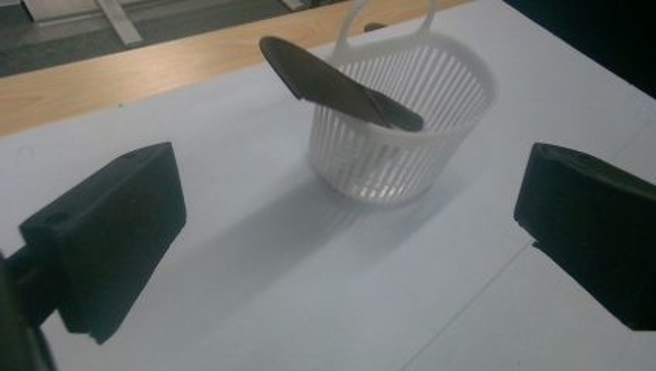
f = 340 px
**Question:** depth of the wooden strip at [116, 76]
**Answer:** Approximately 33.8 cm.

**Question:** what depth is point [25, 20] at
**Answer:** Approximately 124.0 cm.

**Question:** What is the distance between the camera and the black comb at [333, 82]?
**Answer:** Approximately 18.8 cm.

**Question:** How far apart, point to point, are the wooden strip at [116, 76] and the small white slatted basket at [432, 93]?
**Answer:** Approximately 31.3 cm.

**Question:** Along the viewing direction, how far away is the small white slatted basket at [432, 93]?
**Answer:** Approximately 30.6 cm.

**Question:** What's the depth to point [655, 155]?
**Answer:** Approximately 38.9 cm.

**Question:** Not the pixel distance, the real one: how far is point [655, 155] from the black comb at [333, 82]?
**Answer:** Approximately 43.0 cm.

